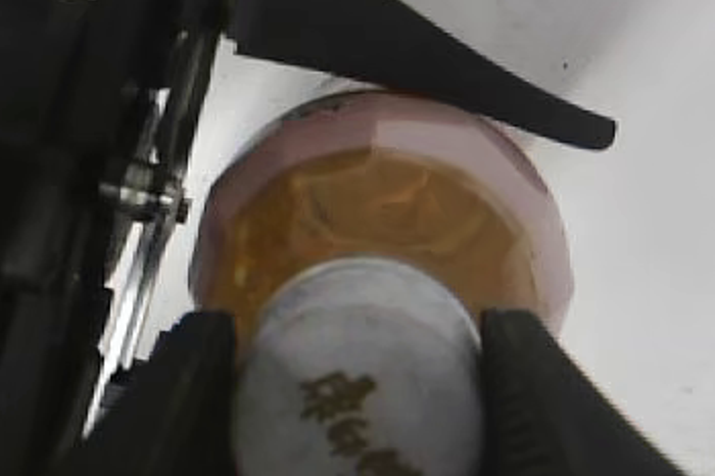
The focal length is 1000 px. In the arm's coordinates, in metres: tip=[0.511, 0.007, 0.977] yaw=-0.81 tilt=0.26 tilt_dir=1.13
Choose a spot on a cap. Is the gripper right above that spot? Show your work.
Cap: pixel (356, 405)
Going straight down, the gripper lands at: (360, 391)
Gap right in the image ~ 0.001 m
Gap up in the image ~ 0.005 m
Image right, in the arm's axes = (cos(yaw), sin(yaw)) = (cos(-0.81), sin(-0.81)) = (0.689, -0.724)
Image up, in the arm's axes = (-sin(yaw), cos(yaw)) = (0.724, 0.689)
Move = gap right * image right + gap up * image up = 0.001 * (0.689, -0.724) + 0.005 * (0.724, 0.689) = (0.004, 0.003) m
Goal = tip + move = (0.511, 0.007) + (0.004, 0.003) = (0.515, 0.010) m
Distance to move = sqrt(0.004**2 + 0.003**2) = 0.005 m
Lined up (within 0.02 m)? 0.005 < 0.02, so yes
